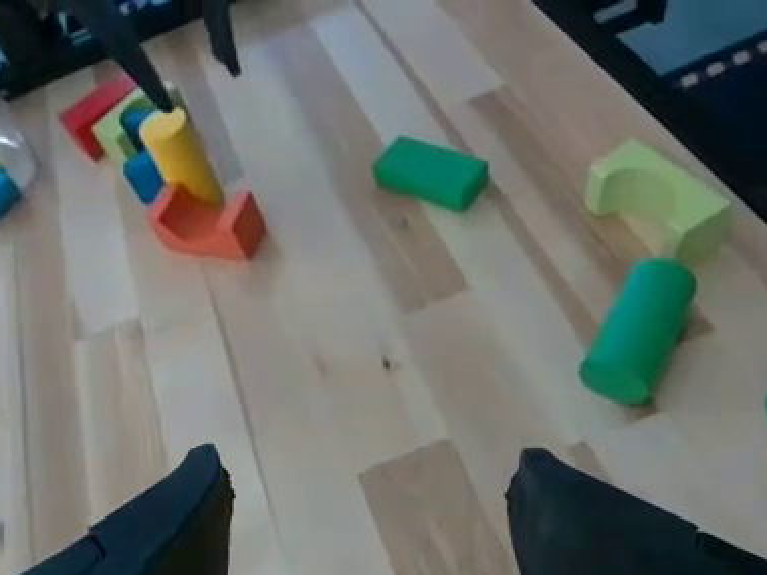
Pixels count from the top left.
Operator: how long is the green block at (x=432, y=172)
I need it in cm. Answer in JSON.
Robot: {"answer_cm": 6}
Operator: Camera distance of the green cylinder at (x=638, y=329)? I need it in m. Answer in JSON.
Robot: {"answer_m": 0.28}
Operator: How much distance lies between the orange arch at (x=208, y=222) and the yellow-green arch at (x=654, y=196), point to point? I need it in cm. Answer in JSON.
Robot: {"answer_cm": 24}
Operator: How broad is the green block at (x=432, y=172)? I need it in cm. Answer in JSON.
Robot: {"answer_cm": 3}
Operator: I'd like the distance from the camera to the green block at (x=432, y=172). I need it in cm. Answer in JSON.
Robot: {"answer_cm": 37}
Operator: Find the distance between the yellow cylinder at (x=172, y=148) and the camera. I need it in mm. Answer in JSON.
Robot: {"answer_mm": 381}
